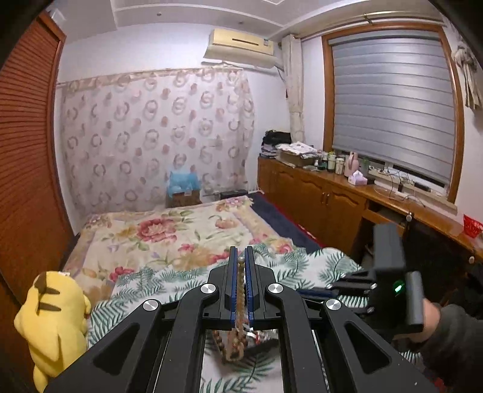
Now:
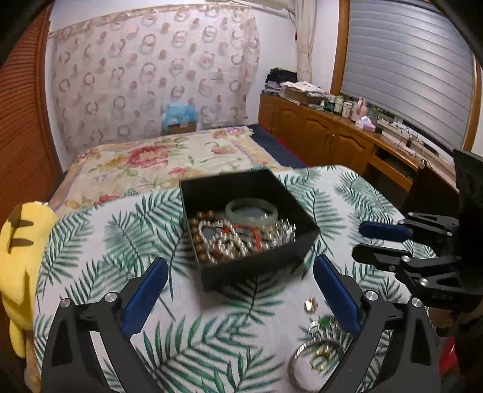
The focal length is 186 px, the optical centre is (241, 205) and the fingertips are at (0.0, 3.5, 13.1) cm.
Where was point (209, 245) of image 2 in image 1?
[225, 338]
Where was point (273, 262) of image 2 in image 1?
[267, 345]
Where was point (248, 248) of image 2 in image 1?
[251, 341]
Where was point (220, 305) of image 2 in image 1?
[233, 372]
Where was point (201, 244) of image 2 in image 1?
[218, 335]
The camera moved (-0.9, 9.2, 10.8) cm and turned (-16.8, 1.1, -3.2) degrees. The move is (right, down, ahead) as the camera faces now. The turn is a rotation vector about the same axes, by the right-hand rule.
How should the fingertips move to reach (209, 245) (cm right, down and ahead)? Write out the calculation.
In image 1: (225, 338)
Lens distortion: too large to triangulate
Depth by eye ≈ 20.7 cm
Right of the camera ≈ -3.6 cm
Down from the camera ≈ 4.6 cm
From the fingertips = (right, down, depth) − fingertips = (-3.6, 4.6, 20.7) − (0.0, 3.5, 13.1) = (-3.6, 1.1, 7.6) cm
If I closed now, would that point be between the fingertips? no
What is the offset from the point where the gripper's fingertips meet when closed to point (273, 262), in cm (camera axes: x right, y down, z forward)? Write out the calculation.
In image 1: (267, 345)
Lens distortion: too large to triangulate
Depth by eye ≈ 18.3 cm
Right of the camera ≈ 3.4 cm
Down from the camera ≈ 5.9 cm
From the fingertips = (right, down, depth) − fingertips = (3.4, 5.9, 18.3) − (0.0, 3.5, 13.1) = (3.4, 2.4, 5.2) cm
If I closed now, would that point be between the fingertips? no
